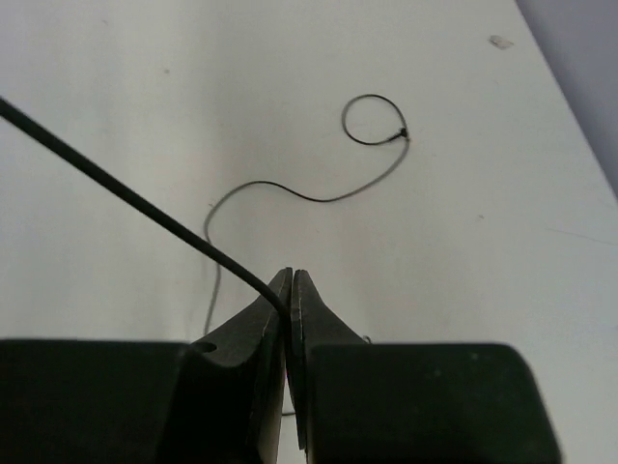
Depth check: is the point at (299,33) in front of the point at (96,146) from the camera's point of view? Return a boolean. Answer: false
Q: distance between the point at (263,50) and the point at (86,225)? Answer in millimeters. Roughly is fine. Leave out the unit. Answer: 300
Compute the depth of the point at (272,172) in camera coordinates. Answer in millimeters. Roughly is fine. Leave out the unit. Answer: 422
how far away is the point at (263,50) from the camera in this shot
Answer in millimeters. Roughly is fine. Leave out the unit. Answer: 483
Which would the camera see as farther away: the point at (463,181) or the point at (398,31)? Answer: point at (398,31)
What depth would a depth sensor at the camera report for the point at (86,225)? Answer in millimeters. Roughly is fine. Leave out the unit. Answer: 389
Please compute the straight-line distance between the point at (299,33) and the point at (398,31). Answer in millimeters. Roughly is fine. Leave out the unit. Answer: 133
